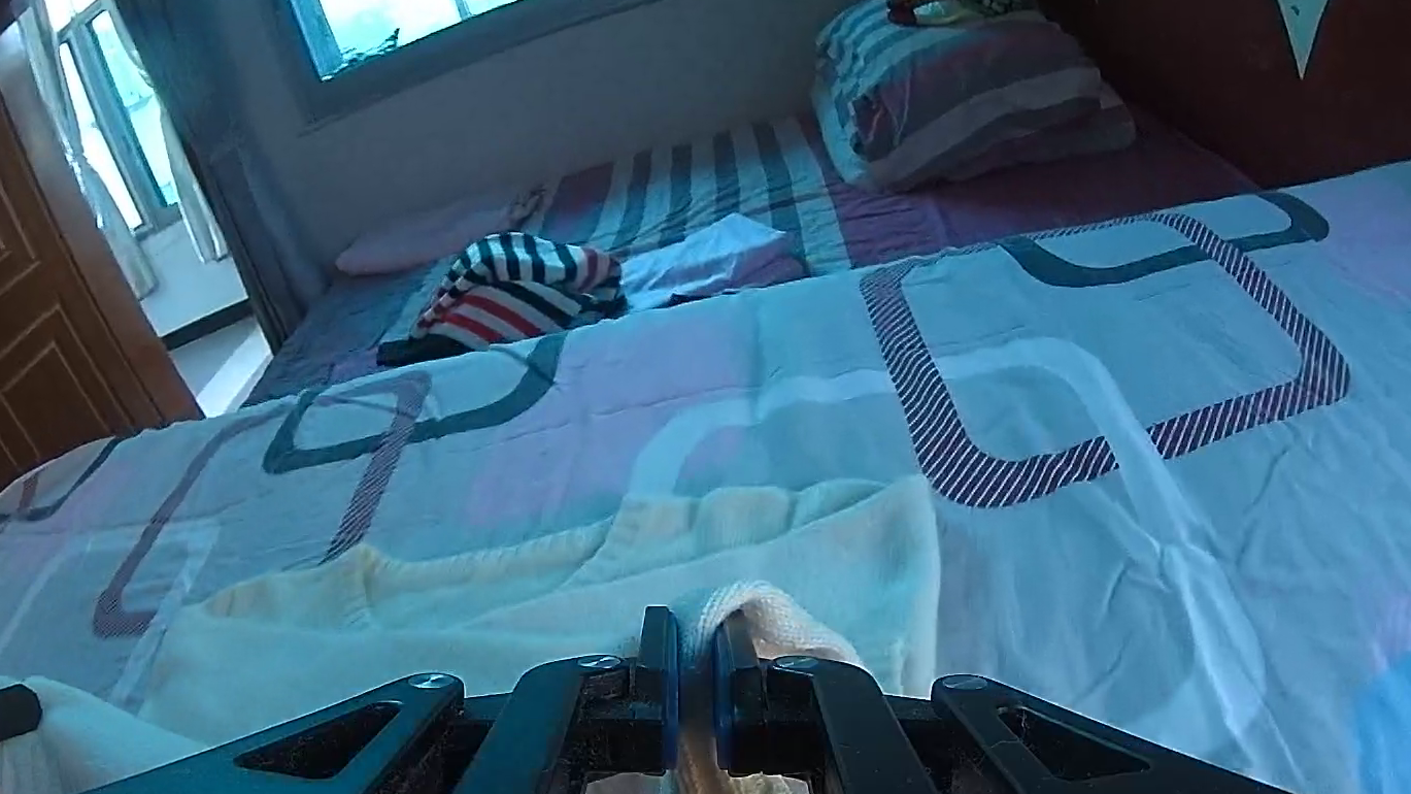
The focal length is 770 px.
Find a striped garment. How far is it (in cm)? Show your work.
Pixel: (514, 285)
Edge pixels: (431, 302), (618, 265)
Apparent span = sqrt((618 - 431)**2 + (302 - 265)**2) = 191 px
True span ~ 26.8 cm
Depth = focal length * true span / apparent span = 770 * 26.8 / 191 = 108.0 cm
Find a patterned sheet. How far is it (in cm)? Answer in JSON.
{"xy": [1218, 448], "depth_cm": 28.9}
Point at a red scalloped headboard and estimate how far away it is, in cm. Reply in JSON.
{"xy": [1299, 70], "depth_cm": 73.3}
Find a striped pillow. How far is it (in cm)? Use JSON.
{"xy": [972, 98], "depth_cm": 114.3}
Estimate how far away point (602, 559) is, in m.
0.342
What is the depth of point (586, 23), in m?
1.731
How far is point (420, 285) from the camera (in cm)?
159.2
